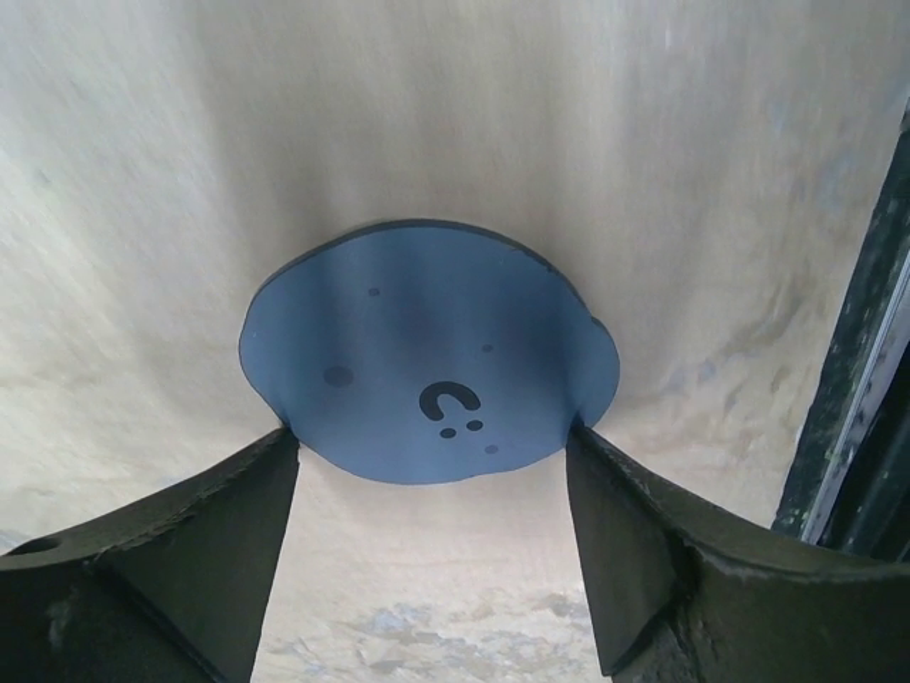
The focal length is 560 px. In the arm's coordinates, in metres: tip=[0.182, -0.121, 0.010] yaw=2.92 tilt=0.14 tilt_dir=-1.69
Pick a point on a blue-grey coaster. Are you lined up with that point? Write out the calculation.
Blue-grey coaster: at (424, 352)
Where the gripper would land: (431, 439)
Gap right in the image ≈ 0.000 m
Gap up in the image ≈ 0.033 m
Image right, in the arm's axes = (cos(yaw), sin(yaw)) = (cos(2.92), sin(2.92)) = (-0.976, 0.220)
Image up, in the arm's axes = (-sin(yaw), cos(yaw)) = (-0.220, -0.976)
Move = gap right × image right + gap up × image up = 0.000 × (-0.976, 0.220) + 0.033 × (-0.220, -0.976) = (-0.007, -0.032) m
New position = tip + move = (0.182, -0.121) + (-0.007, -0.032) = (0.175, -0.153) m
Distance to move = √((-0.007)² + (-0.032)²) = 0.033 m
Lined up (within 0.02 m)? 0.033 ≥ 0.02, so no
